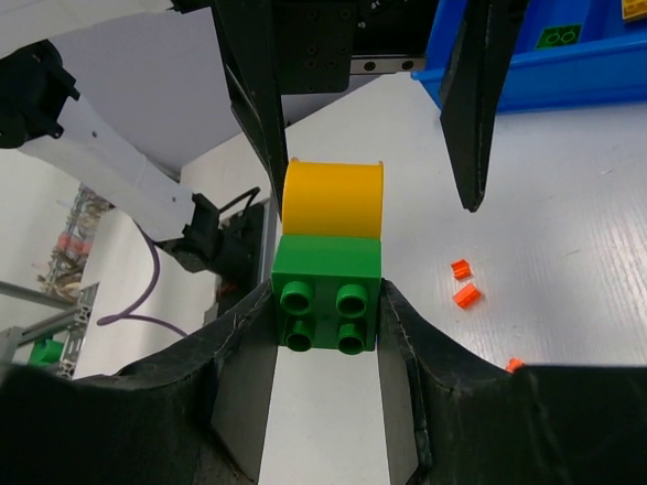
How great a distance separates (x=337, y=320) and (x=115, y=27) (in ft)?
2.31

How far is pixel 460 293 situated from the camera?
423 millimetres

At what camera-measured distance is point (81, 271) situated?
215.5 centimetres

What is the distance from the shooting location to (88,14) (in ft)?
0.92

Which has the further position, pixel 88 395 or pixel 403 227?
pixel 403 227

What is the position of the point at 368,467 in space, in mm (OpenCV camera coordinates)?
(45, 221, 425)

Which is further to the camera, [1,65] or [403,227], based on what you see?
[403,227]

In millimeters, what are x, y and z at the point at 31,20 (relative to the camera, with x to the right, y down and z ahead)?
(-193, -147, 290)

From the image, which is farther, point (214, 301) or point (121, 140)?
point (214, 301)

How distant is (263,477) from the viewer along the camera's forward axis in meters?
0.50

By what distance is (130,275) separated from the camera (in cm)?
89.7

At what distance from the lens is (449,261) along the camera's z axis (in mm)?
463

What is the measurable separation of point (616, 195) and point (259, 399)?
40.3 centimetres

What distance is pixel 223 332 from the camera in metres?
0.10

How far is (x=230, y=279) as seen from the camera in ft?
2.17

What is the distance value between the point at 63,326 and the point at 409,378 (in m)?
1.08

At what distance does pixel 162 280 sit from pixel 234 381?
2.598 feet

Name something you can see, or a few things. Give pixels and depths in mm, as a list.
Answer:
- green brick (326, 280): 123 mm
